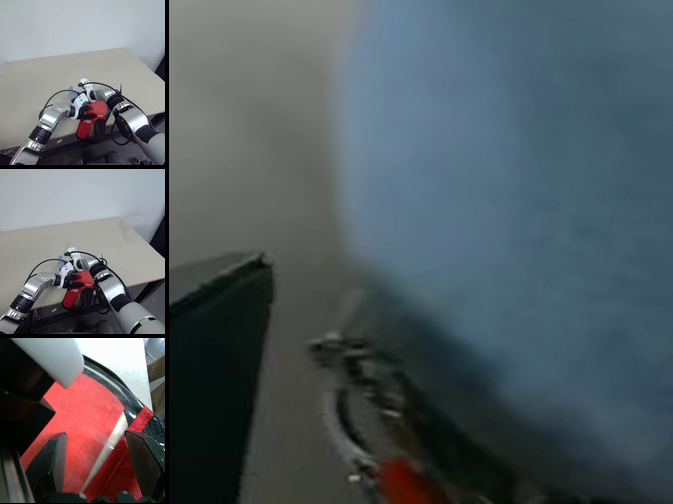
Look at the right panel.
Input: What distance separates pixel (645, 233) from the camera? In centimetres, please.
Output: The depth is 7.3 centimeters.
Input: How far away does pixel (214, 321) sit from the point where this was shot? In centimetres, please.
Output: Pixel (214, 321) sits about 8.4 centimeters away.
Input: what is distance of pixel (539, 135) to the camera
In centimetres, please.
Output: It's roughly 7.7 centimeters from the lens.
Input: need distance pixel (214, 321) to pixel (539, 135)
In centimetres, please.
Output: Estimated: 3.0 centimeters.
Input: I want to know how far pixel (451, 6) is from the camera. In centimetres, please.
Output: Estimated at 8.4 centimeters.
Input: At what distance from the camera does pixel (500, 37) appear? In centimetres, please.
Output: Close to 8.0 centimeters.
